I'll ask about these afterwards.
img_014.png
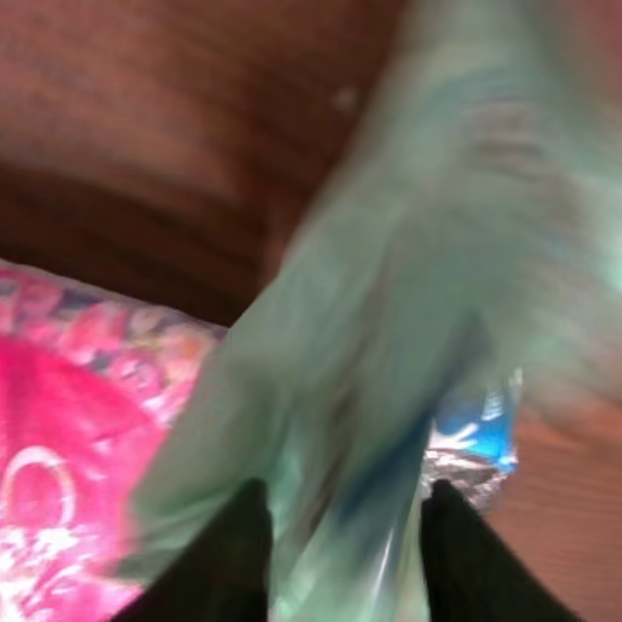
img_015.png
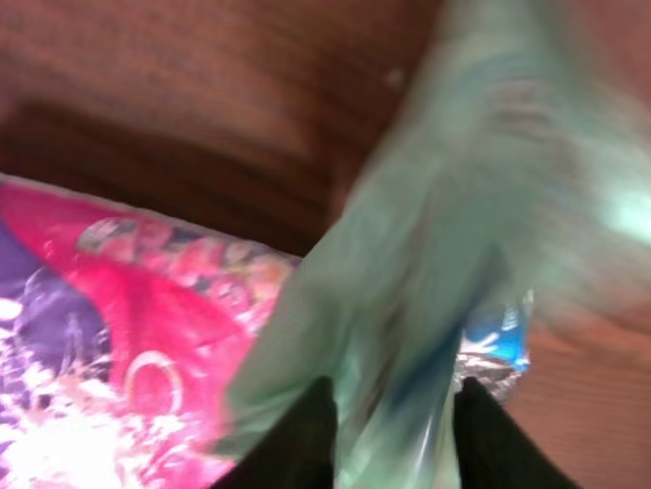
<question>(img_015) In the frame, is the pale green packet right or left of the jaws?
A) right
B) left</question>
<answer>A)</answer>
